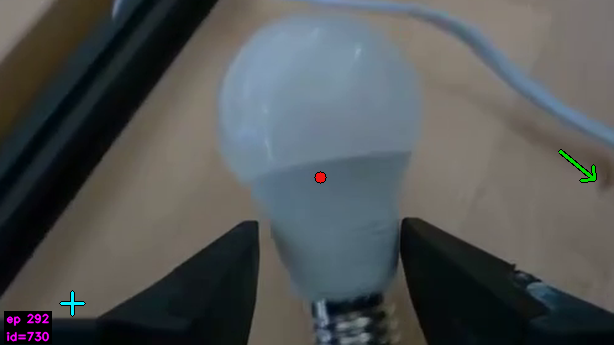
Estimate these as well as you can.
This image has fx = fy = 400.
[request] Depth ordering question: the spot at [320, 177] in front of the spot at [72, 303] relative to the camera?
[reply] Yes.
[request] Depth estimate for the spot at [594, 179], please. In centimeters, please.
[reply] 13.2 centimeters.
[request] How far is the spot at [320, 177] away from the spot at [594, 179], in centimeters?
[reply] 10.0 centimeters.
